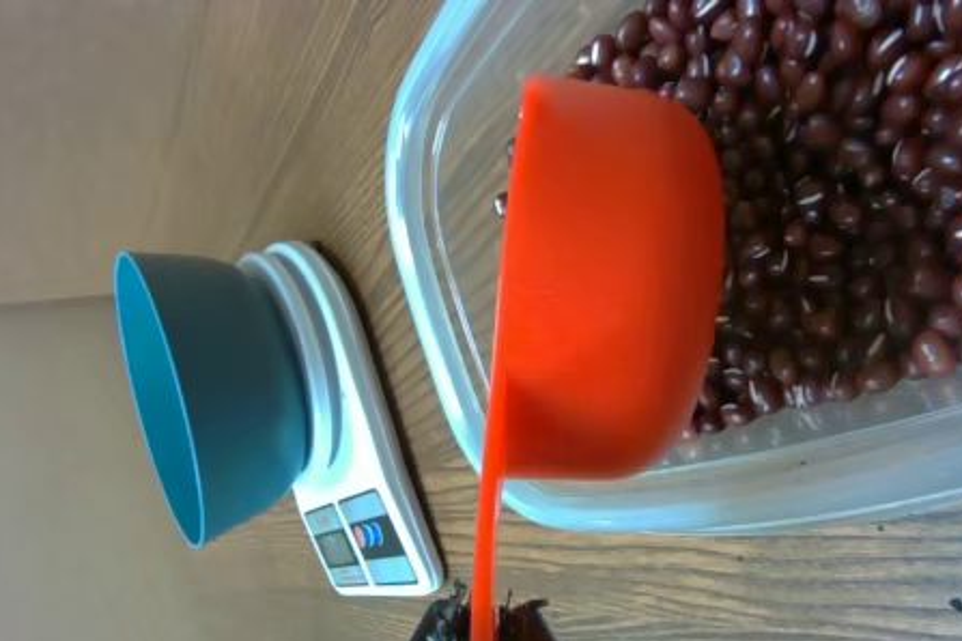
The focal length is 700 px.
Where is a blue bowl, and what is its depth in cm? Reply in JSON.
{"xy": [214, 364], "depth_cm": 32.4}
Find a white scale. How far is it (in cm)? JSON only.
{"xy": [351, 487], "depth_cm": 39.6}
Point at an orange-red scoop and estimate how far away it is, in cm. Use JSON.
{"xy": [610, 276], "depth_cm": 9.3}
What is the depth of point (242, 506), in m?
0.363
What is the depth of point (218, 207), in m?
0.584
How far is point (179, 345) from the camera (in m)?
0.316
